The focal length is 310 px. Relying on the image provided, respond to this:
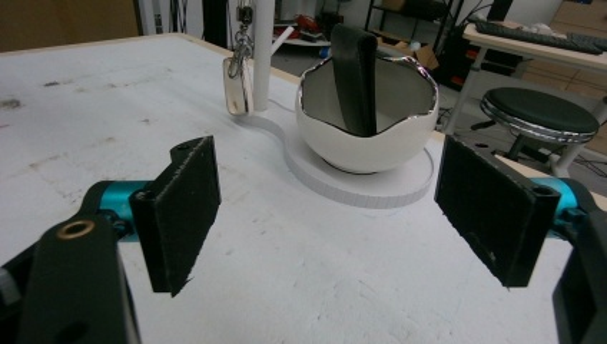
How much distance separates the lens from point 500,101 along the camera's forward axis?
0.954 meters

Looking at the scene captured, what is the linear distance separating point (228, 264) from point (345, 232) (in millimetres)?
99

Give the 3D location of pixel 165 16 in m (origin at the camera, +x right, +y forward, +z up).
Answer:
(-0.890, 1.994, 1.000)

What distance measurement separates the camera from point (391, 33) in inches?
117.43

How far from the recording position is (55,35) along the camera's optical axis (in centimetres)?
154.5

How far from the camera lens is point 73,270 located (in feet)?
0.182

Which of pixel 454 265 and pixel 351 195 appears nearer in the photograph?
pixel 454 265

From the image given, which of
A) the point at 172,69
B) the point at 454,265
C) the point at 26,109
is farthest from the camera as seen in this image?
the point at 172,69

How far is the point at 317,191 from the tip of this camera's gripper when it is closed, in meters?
0.188

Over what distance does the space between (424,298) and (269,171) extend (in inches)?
7.09

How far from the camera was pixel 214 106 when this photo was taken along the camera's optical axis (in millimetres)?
420

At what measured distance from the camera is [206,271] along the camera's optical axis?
0.216m

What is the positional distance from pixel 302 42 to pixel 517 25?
188.9 centimetres

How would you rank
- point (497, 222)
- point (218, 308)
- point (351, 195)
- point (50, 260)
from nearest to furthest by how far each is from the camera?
1. point (50, 260)
2. point (497, 222)
3. point (218, 308)
4. point (351, 195)

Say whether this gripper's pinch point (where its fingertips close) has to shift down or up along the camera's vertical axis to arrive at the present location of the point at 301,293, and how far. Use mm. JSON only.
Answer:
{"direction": "down", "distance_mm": 76}

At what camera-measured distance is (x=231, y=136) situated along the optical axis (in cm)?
36.2

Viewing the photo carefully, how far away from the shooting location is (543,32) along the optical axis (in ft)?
4.225

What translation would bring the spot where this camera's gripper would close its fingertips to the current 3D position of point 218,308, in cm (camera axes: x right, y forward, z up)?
(-6.3, 8.4, -8.0)

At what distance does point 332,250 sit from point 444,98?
2.488m

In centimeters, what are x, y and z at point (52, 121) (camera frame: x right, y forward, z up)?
(-28.0, 34.4, 5.6)

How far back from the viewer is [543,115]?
0.893 meters

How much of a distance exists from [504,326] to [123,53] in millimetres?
640

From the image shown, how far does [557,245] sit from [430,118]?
6.71 inches

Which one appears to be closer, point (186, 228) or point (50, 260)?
point (50, 260)

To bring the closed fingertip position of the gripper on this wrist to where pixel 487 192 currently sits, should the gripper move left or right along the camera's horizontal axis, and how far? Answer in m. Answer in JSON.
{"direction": "right", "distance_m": 0.042}

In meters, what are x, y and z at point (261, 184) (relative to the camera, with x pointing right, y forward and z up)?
(-0.040, 0.300, -0.012)

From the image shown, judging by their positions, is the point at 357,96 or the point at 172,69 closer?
the point at 357,96
